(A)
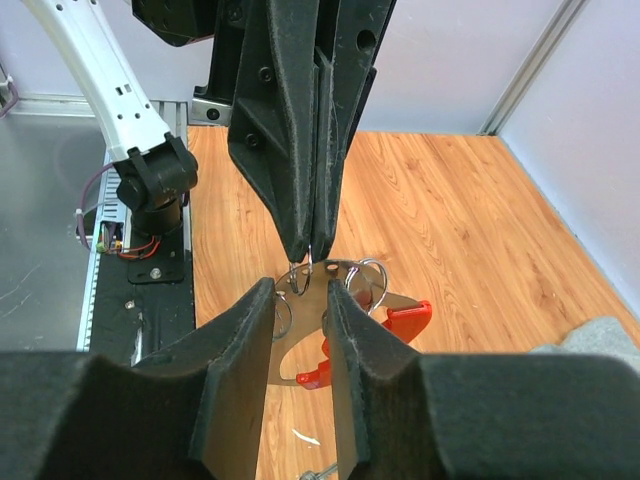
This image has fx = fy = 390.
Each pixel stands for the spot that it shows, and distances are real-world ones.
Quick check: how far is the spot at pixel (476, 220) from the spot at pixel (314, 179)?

About 65.8 cm.

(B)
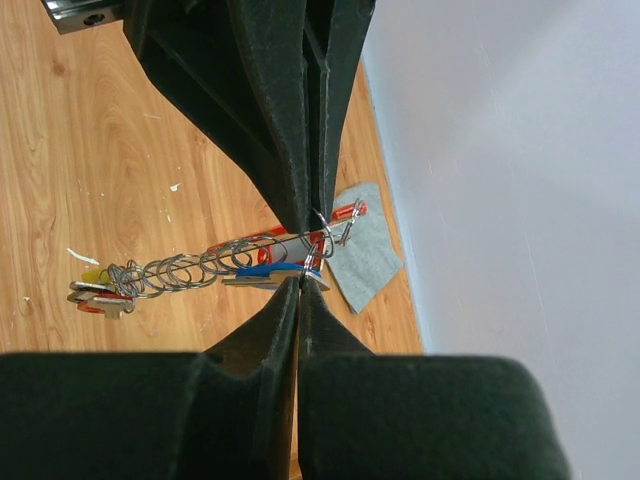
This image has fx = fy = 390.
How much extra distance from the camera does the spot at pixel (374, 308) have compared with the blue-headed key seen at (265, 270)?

About 56.8 cm.

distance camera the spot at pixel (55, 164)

About 40.3 cm.

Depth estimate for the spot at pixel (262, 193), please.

About 14.3 cm.

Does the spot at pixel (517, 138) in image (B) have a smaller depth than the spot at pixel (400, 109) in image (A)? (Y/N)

Y.

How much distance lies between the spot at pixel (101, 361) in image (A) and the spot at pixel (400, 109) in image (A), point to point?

About 91.2 cm.

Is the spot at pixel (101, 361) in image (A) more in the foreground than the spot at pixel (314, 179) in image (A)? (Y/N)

Y.

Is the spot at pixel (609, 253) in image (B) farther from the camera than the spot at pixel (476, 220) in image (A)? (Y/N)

N.

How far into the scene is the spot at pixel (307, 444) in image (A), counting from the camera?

About 42.7 cm.

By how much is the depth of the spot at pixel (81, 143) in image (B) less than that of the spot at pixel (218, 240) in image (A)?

14.9 cm.

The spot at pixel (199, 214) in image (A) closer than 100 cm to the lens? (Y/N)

Y.

